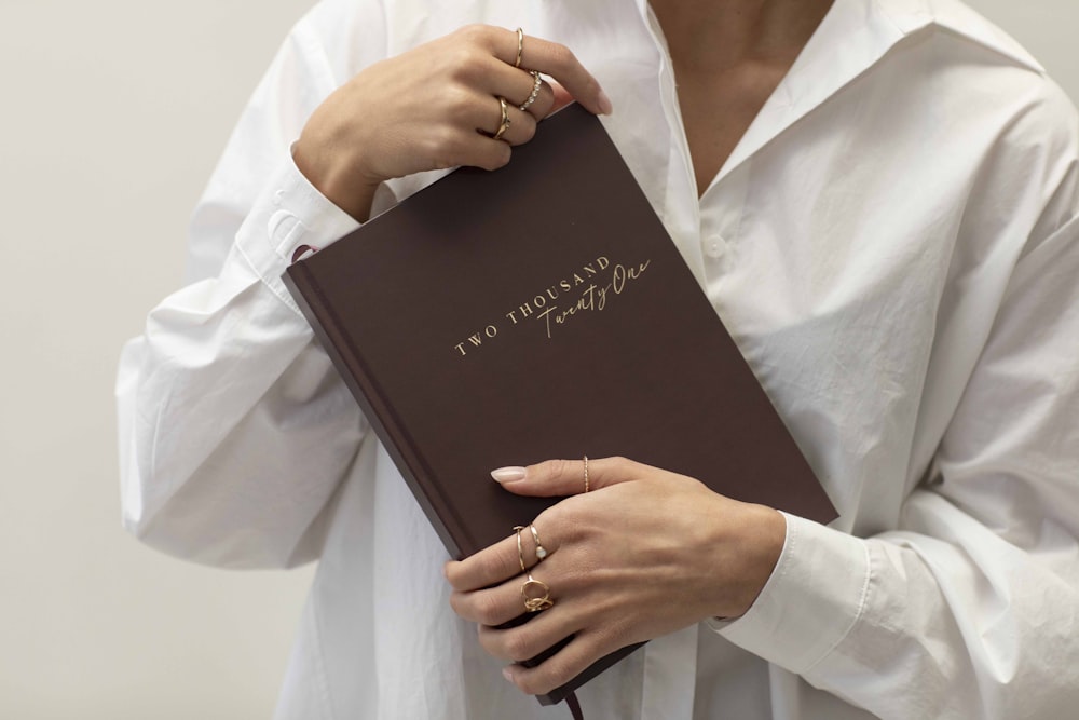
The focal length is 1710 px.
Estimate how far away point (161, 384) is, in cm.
80.0
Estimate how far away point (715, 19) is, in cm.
85.0
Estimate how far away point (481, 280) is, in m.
0.748
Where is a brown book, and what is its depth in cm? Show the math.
Pixel: (540, 343)
Edges: (328, 248), (833, 512)
Size in the image = sqrt((833 - 328)^2 + (512 - 248)^2) = 570 px
Actual size ≈ 25.2 cm
Depth = focal length * actual size / size in the image = 1710 * 25.2 / 570 = 75.6 cm
